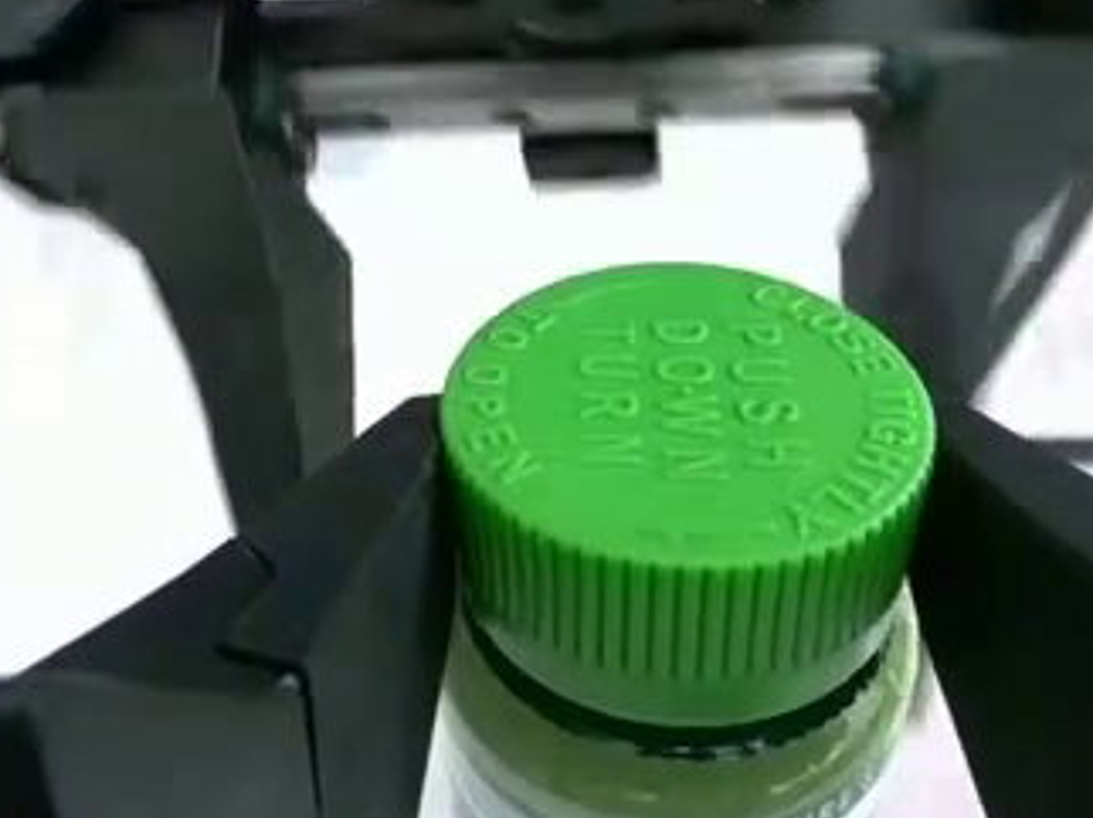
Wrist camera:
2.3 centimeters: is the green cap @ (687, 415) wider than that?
yes
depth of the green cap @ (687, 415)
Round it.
approximately 0.09 meters
